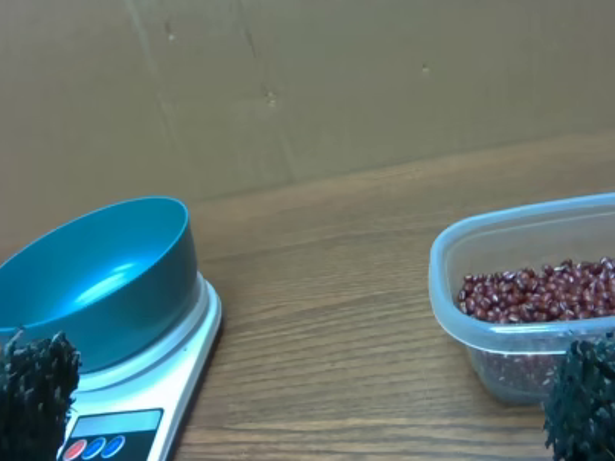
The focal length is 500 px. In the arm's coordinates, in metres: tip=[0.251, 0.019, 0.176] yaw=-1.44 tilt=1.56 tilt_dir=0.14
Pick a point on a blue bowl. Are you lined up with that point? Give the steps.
Blue bowl: at (136, 280)
Going straight down, the gripper lands: below the image
Offset right in the image ≈ -0.150 m
Offset up in the image ≈ 0.194 m
Image right, in the arm's axes = (cos(yaw), sin(yaw)) = (cos(-1.44), sin(-1.44)) = (0.130, -0.991)
Image up, in the arm's axes = (-sin(yaw), cos(yaw)) = (0.991, 0.130)
Move = offset right × image right + offset up × image up = -0.150 × (0.130, -0.991) + 0.194 × (0.991, 0.130) = (0.173, 0.174) m
Goal = tip + move = (0.251, 0.019) + (0.173, 0.174) = (0.424, 0.193) m
Length of the move = √(0.173² + 0.174²) = 0.245 m
Lined up (within 0.02 m)? 0.245 ≥ 0.02, so no
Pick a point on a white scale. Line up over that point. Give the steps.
White scale: at (133, 397)
Going straight down, the gripper lands: below the image
Offset right in the image ≈ -0.179 m
Offset up in the image ≈ 0.173 m
Image right, in the arm's axes = (cos(yaw), sin(yaw)) = (cos(-1.44), sin(-1.44)) = (0.130, -0.991)
Image up, in the arm's axes = (-sin(yaw), cos(yaw)) = (0.991, 0.130)
Move = offset right × image right + offset up × image up = -0.179 × (0.130, -0.991) + 0.173 × (0.991, 0.130) = (0.148, 0.200) m
Goal = tip + move = (0.251, 0.019) + (0.148, 0.200) = (0.399, 0.219) m
Length of the move = √(0.148² + 0.200²) = 0.249 m
Lined up before the move (within 0.02 m)? 0.249 ≥ 0.02, so no
